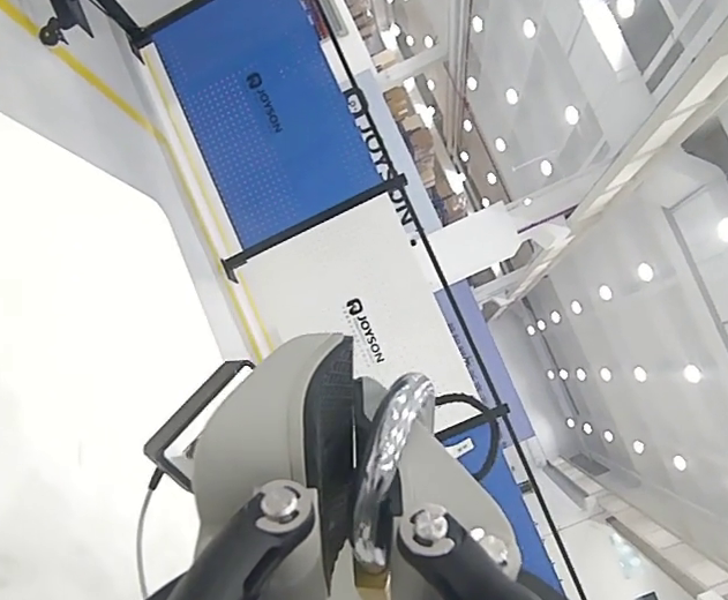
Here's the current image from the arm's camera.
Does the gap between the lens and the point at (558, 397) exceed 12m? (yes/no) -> No
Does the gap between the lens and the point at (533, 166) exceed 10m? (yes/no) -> No
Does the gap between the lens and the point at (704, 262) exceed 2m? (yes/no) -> Yes
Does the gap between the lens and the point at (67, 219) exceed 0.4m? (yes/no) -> Yes
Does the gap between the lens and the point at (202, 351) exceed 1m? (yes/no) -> No
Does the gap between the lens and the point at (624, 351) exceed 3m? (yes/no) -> Yes
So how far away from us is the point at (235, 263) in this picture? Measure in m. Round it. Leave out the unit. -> 3.3
